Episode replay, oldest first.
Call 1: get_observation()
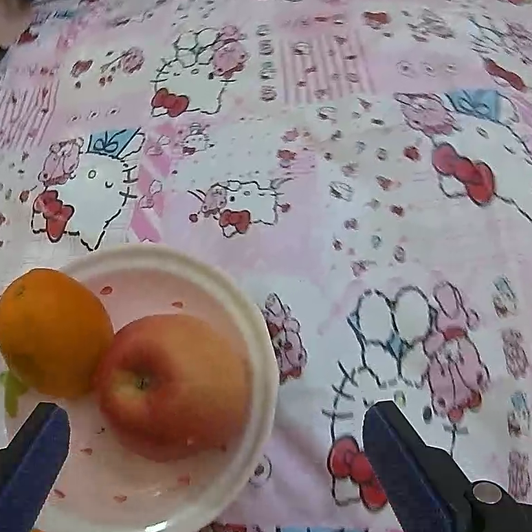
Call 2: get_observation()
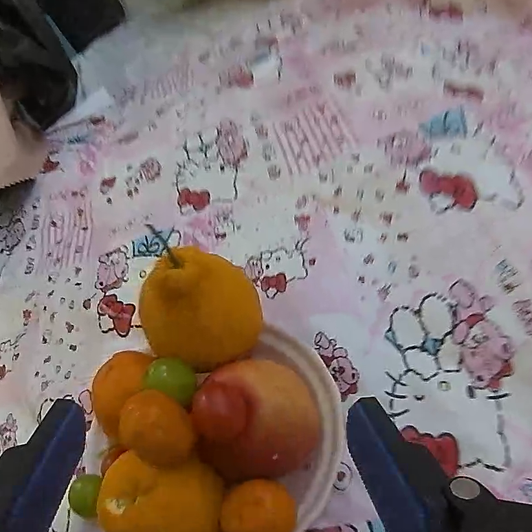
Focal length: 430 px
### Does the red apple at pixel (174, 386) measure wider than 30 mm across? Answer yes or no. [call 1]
Yes

